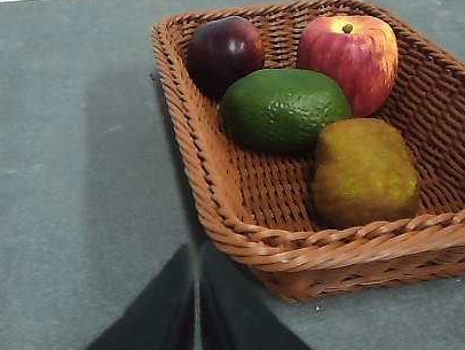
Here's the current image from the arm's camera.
1. What width must the gripper clear to close on the green fruit at (276, 109)? A rough figure will do.
about 2 inches
2. How long is the green fruit at (276, 109) physically? A rough figure will do.
about 3 inches
